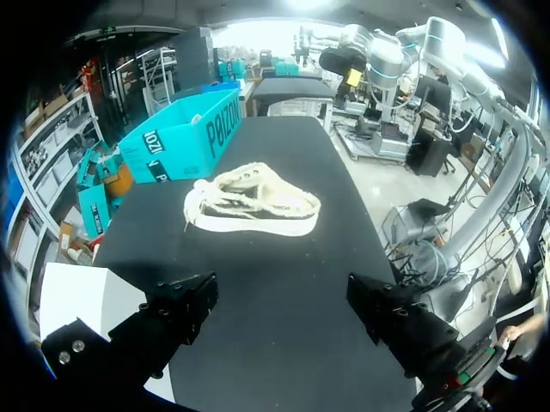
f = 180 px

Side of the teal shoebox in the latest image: left.
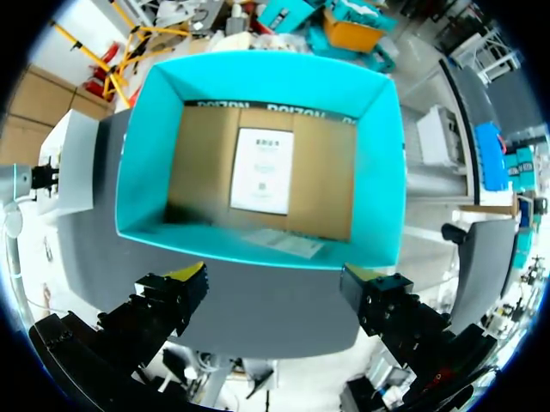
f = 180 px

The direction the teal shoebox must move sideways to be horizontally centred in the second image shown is right.
